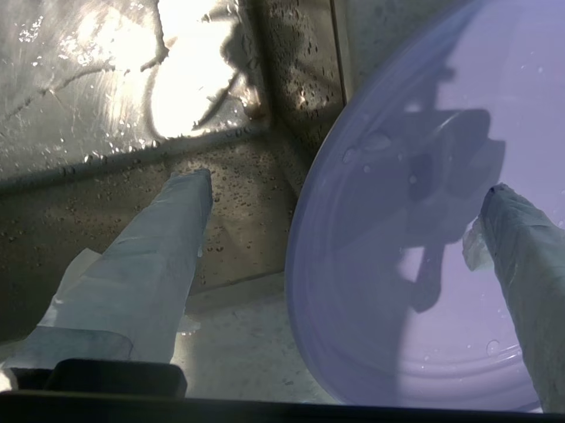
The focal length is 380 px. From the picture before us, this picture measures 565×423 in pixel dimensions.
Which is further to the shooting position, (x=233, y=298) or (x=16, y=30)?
(x=16, y=30)

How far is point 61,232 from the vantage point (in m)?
0.33

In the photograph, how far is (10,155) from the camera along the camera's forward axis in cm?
34.0

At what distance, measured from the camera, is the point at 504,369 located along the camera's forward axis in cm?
19.1

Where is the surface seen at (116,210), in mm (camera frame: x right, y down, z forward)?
(-143, -1, 340)

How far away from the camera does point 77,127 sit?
336 millimetres

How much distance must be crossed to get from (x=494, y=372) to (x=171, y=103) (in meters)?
0.31

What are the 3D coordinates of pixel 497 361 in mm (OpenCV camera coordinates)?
(113, 79, 190)

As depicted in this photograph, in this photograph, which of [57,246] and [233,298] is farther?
[57,246]

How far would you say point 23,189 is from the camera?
34.7cm

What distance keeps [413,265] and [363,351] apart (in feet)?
0.15

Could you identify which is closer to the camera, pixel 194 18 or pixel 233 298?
pixel 233 298

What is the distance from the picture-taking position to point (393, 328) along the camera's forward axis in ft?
0.58

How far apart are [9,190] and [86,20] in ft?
0.53

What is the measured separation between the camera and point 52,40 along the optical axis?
31.3 cm

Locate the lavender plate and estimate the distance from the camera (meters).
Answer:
(551,118), 0.143 meters

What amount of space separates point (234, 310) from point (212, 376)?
0.04 meters

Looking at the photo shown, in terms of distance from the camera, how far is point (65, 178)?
34.8 centimetres
